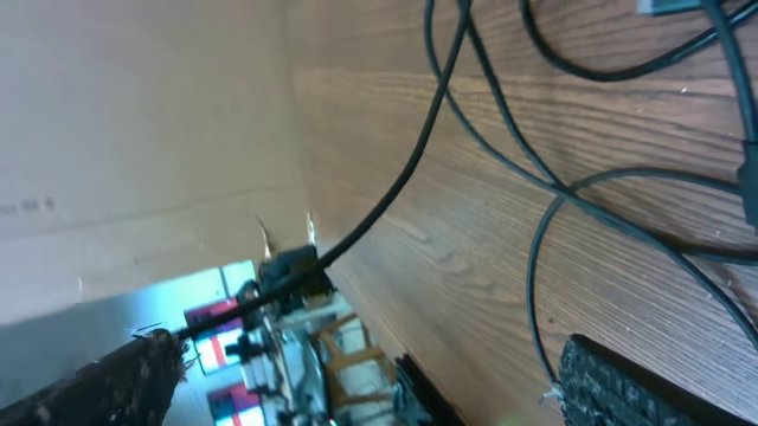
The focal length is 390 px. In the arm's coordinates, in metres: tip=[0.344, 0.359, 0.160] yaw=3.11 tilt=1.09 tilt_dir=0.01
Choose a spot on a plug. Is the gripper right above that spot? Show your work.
Plug: at (749, 169)
Where the gripper would land: (722, 213)
Error right in the picture ≈ 0.003 m
Error up in the picture ≈ 0.023 m
Picture right, in the arm's axes = (cos(yaw), sin(yaw)) = (cos(3.11), sin(3.11)) = (-1.000, 0.032)
Picture up, in the arm's axes = (-sin(yaw), cos(yaw)) = (-0.032, -1.000)
Move = error right · picture right + error up · picture up = 0.003 · (-1.000, 0.032) + 0.023 · (-0.032, -1.000) = (-0.004, -0.023) m
Target = tip + move = (0.344, 0.359) + (-0.004, -0.023) = (0.340, 0.336) m
Distance to move = √((-0.004)² + (-0.023)²) = 0.023 m
Lined up (within 0.02 m)? 0.023 ≥ 0.02, so no
